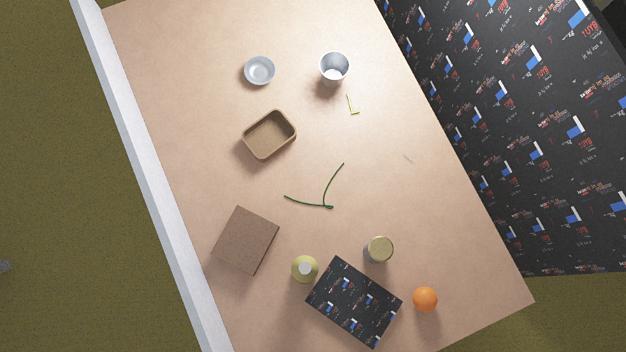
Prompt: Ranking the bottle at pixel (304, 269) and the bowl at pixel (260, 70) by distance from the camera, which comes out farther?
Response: the bowl

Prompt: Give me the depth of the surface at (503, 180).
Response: about 1.67 m

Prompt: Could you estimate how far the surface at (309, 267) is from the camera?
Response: about 1.13 m

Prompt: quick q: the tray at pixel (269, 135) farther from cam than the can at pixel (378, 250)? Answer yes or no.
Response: yes

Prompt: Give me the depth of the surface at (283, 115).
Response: about 1.39 m

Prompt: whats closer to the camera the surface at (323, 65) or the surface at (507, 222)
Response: the surface at (323, 65)

